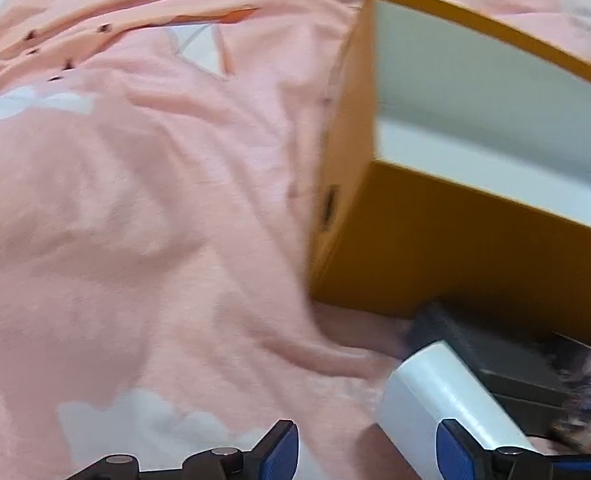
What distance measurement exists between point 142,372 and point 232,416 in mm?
43

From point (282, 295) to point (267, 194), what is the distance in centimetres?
7.0

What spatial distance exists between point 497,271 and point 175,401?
165 mm

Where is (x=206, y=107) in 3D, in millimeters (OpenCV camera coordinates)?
(-61, -90, 312)

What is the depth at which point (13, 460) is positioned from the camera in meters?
0.113

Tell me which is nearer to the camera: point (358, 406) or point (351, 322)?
point (358, 406)

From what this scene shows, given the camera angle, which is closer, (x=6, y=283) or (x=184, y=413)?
(x=6, y=283)

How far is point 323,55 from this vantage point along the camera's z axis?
0.399 m

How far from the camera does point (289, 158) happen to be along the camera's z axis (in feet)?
1.018

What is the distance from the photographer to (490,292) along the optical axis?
24.0 cm

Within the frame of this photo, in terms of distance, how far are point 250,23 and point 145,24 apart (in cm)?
9.3

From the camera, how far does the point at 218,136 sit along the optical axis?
30.5 cm

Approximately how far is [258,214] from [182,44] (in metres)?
0.169

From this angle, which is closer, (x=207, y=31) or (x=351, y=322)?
(x=351, y=322)

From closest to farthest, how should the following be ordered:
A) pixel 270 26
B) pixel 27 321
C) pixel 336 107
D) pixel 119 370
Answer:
pixel 27 321, pixel 119 370, pixel 336 107, pixel 270 26

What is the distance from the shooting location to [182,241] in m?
0.228

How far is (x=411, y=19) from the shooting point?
0.327 meters

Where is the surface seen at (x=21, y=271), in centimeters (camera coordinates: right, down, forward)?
(-10.5, 0.8, 16.1)

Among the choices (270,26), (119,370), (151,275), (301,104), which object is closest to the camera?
(119,370)

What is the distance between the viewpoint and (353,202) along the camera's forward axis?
0.665 feet

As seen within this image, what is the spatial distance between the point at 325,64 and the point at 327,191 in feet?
0.580

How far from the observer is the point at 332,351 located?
0.229 meters

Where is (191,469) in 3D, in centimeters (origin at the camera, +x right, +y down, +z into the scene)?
(-2.3, 4.5, 8.7)
